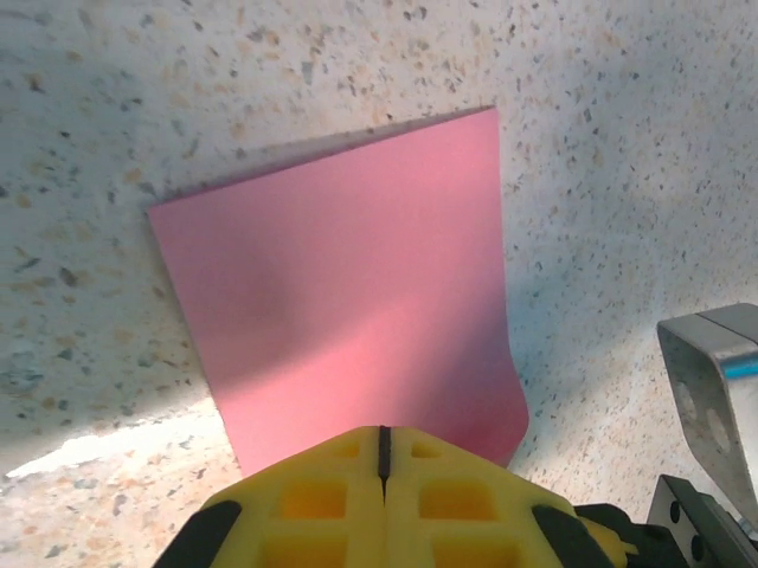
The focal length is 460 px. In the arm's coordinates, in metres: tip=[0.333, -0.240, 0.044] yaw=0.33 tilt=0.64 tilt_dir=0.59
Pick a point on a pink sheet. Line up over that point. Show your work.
Pink sheet: at (338, 281)
Going straight down, the gripper lands at: (310, 383)
Offset right in the picture ≈ 0.009 m
Offset up in the picture ≈ 0.026 m
Picture right, in the arm's axes = (cos(yaw), sin(yaw)) = (cos(0.33), sin(0.33)) = (0.946, 0.324)
Picture up, in the arm's axes = (-sin(yaw), cos(yaw)) = (-0.324, 0.946)
Move = offset right × picture right + offset up × picture up = 0.009 × (0.946, 0.324) + 0.026 × (-0.324, 0.946) = (0.000, 0.028) m
Target = tip + move = (0.333, -0.240) + (0.000, 0.028) = (0.333, -0.212) m
Length of the move = √(0.000² + 0.028²) = 0.028 m
Lined up before the move (within 0.02 m)? 0.028 ≥ 0.02, so no
